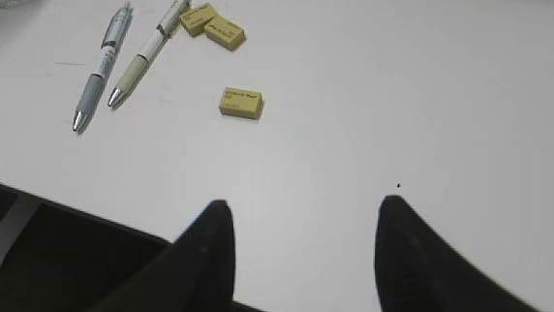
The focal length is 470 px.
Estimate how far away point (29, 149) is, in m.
0.37
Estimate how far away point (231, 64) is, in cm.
40.7
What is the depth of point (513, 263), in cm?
31.5
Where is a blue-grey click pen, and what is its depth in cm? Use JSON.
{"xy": [119, 24], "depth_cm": 42.5}
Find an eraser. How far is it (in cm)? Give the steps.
Location: (244, 104)
Edges: (221, 100), (261, 106)
Size in pixels = √((261 − 221)² + (106 − 100)²) = 40 px
Real size ≈ 3.2 cm
Distance from the camera = focal length × real size / size in pixels = 470 × 3.2 / 40 = 37.6 cm
